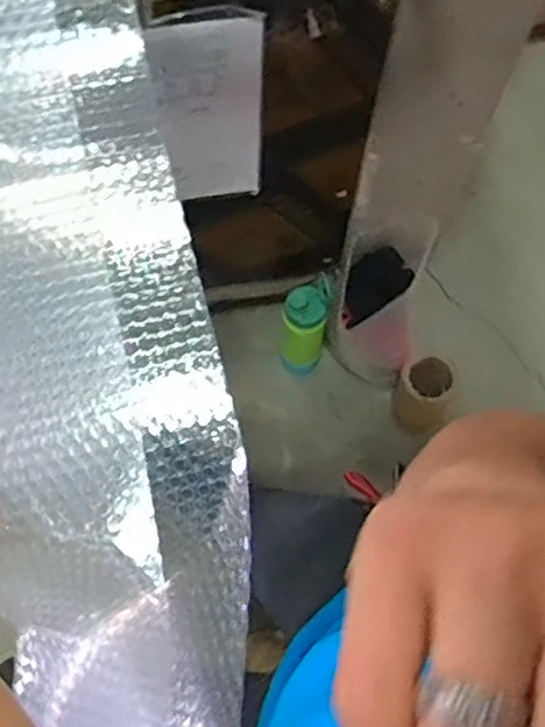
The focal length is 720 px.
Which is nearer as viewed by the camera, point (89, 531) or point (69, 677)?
point (89, 531)

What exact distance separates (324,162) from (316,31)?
9.67 inches

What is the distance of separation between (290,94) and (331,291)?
1.250 feet

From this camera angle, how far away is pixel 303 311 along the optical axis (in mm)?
1165

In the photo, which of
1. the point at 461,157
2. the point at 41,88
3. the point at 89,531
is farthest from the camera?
the point at 461,157

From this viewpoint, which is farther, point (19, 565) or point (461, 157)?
point (461, 157)

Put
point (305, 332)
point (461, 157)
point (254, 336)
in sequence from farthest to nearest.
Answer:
point (254, 336) → point (305, 332) → point (461, 157)

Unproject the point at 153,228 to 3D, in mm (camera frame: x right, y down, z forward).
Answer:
(-89, -100, 535)

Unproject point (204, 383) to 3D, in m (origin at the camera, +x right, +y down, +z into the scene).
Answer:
(-0.048, 0.014, 0.503)

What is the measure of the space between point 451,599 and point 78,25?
20.51 inches

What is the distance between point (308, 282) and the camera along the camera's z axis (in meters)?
1.171

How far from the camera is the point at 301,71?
81.5 centimetres

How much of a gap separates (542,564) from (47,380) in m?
0.431

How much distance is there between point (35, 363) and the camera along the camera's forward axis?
50.2cm

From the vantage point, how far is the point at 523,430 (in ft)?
1.006

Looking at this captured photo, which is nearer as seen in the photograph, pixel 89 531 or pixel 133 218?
pixel 89 531

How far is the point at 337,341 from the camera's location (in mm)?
1265

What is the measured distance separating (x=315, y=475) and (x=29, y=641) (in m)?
0.753

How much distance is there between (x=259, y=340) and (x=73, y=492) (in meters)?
0.871

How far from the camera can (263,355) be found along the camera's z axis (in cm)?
132.9

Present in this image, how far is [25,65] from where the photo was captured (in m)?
0.528

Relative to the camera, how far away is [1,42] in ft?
1.714

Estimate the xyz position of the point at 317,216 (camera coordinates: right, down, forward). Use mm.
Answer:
(67, -220, 1086)
